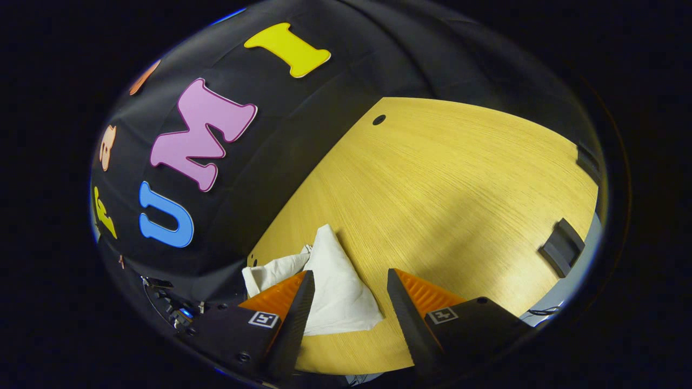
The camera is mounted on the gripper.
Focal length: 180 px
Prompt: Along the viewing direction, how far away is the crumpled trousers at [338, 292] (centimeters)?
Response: 25.0cm

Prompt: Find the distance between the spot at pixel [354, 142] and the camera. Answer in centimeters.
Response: 57.1cm

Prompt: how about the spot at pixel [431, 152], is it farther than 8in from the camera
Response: yes

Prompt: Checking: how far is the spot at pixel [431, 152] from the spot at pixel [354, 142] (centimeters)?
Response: 31.6cm

